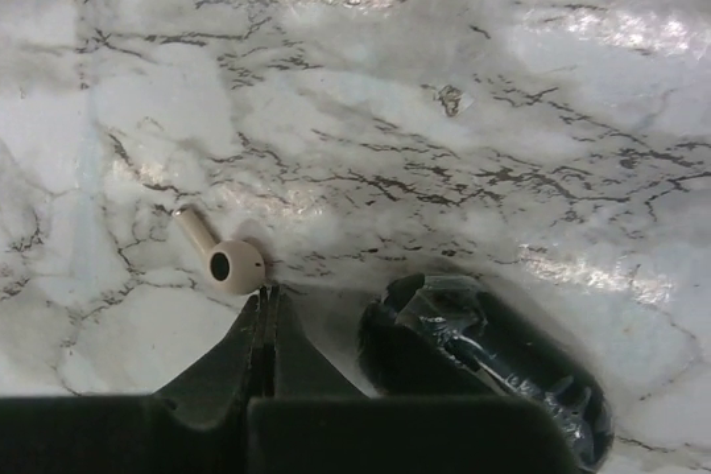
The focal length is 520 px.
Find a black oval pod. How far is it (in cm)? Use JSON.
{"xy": [439, 336], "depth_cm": 11.6}
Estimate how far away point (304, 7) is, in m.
0.123
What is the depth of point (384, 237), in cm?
13.7
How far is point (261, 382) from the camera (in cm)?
8.8
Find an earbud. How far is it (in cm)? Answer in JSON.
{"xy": [234, 267], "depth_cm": 14.4}
